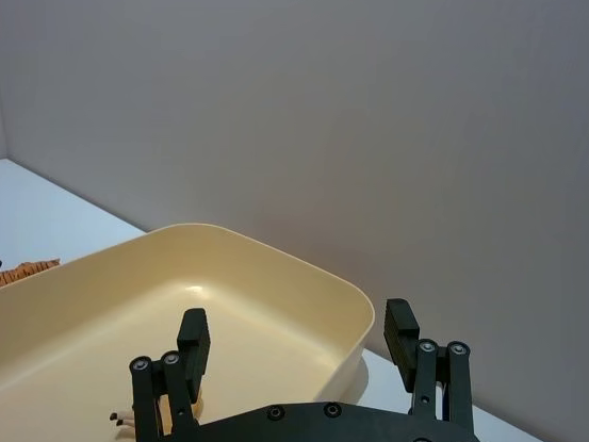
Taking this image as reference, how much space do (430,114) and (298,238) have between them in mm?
187

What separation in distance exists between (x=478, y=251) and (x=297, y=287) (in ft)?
0.564

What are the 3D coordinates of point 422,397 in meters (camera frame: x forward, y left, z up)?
(0.135, -0.041, -0.057)

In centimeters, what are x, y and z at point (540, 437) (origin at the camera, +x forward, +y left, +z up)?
(37.4, -22.2, -19.6)

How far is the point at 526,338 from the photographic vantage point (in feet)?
1.177

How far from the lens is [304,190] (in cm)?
43.6

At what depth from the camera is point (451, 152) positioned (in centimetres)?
35.1

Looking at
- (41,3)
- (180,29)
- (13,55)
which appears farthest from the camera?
(13,55)

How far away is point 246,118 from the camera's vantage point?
1.473 feet

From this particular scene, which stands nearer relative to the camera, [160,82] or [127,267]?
[127,267]

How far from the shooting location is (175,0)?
0.456m

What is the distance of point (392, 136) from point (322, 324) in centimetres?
19.3

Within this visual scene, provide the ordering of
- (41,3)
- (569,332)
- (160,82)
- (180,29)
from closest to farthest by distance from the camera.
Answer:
(569,332), (180,29), (160,82), (41,3)

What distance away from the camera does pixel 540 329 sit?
1.153 ft

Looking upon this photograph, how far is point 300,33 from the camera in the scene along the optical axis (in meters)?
0.390

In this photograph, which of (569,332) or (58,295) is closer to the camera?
(569,332)

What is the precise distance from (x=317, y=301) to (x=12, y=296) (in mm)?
269

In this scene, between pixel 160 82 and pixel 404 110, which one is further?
pixel 160 82

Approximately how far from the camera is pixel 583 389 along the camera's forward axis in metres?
0.346

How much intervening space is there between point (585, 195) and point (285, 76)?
0.902ft

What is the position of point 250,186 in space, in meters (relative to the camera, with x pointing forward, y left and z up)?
(0.472, 0.049, 0.038)

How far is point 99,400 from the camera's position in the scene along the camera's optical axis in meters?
0.337

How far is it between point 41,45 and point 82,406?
0.530m
